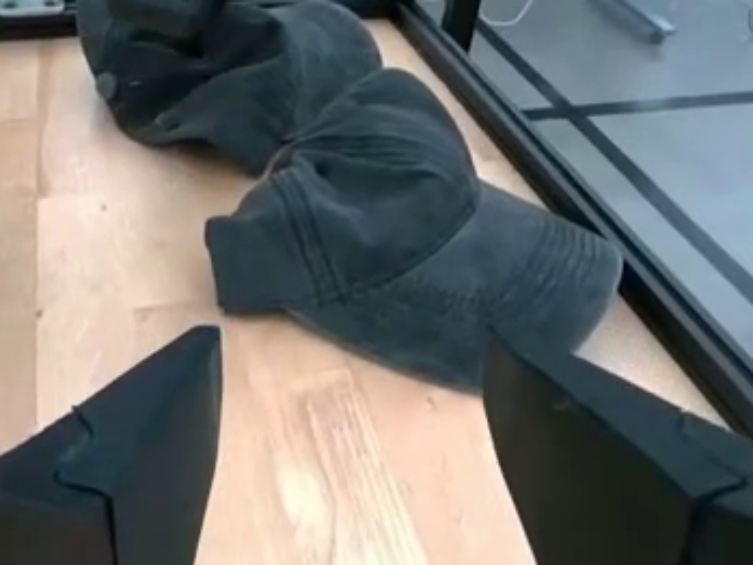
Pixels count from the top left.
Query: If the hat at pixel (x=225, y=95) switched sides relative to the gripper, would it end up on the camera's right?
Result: yes
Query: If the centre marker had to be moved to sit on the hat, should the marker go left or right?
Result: left
